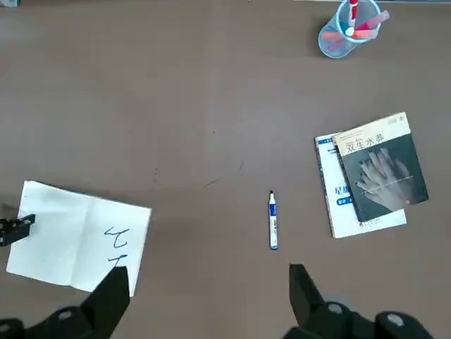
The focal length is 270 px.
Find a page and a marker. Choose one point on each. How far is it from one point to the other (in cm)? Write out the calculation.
Page: pixel (113, 236), depth: about 61.9 cm
Marker: pixel (273, 218), depth: about 62.4 cm
Difference across the image: about 36.5 cm
Depth difference = 62.4 - 61.9 = 0.5 cm
Straight-line distance = sqrt(difference across the image^2 + depth difference^2) = sqrt(36.5^2 + 0.5^2) = 36.5 cm
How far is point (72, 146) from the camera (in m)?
0.615
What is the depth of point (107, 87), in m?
0.611
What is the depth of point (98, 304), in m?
0.107
